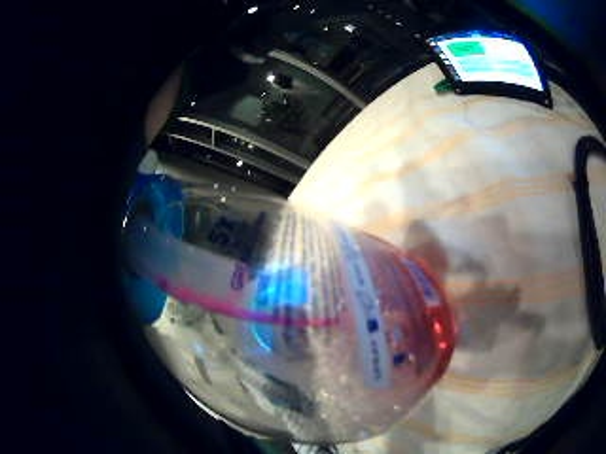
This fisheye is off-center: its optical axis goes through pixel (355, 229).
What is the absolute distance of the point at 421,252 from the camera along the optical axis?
4.76 inches

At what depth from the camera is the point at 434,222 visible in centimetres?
11.6

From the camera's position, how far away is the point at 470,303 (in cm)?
7.8

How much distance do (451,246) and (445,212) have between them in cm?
2.8

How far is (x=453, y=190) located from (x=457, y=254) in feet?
0.170

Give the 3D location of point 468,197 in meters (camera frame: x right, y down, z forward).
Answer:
(0.086, -0.024, 0.096)

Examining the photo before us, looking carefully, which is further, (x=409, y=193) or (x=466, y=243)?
(x=409, y=193)

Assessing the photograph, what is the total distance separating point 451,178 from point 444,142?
43 millimetres

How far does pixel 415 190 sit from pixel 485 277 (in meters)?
0.097

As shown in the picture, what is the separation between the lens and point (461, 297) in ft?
0.277

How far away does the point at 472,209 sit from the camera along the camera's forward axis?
0.303 ft

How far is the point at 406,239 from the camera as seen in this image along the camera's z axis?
13.5cm

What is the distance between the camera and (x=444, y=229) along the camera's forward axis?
0.108 metres

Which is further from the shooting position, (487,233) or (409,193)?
(409,193)

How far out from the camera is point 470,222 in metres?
0.092

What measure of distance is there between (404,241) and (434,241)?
0.096 ft

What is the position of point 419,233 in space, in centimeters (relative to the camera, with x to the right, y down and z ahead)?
(5.5, 0.4, 12.6)

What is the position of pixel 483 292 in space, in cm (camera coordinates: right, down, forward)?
(8.5, 4.2, 7.3)

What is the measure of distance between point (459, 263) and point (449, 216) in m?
0.037

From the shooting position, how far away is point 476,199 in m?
0.091
